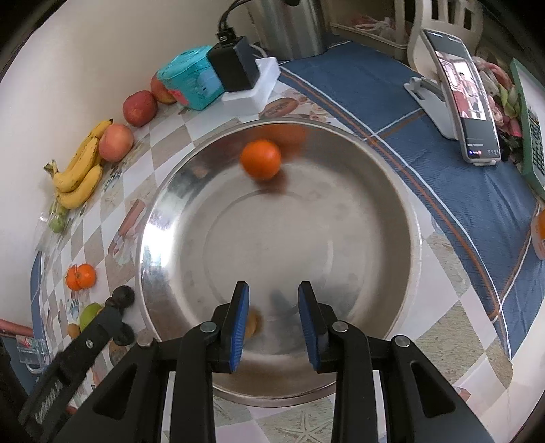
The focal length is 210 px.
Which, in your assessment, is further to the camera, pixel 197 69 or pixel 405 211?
pixel 197 69

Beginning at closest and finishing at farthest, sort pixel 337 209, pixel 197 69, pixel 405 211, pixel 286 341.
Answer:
pixel 405 211
pixel 286 341
pixel 337 209
pixel 197 69

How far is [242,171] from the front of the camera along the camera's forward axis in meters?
0.202

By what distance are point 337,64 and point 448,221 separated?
278mm

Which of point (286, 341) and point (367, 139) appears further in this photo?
point (367, 139)

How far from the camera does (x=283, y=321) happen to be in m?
0.151

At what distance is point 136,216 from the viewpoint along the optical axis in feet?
0.756

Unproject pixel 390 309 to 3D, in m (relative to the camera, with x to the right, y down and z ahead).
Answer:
(0.076, 0.048, 0.111)

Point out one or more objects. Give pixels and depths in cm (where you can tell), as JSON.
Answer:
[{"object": "small brown kiwi", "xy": [254, 322], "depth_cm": 15.3}, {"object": "steel bowl", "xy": [146, 239], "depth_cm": 17.7}, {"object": "black adapter", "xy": [235, 65], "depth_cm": 17.2}, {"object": "stand", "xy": [436, 111]}]

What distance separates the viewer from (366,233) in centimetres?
15.2

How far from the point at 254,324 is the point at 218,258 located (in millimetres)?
68

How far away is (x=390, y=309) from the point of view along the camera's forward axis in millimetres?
111

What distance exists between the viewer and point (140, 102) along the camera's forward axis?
272mm

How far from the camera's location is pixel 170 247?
0.628 feet

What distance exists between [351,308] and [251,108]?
9.50 inches

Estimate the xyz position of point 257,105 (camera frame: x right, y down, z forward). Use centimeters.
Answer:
(-1.7, -15.8, 22.1)

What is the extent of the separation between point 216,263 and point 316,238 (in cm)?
9.0

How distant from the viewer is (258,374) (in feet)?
0.431
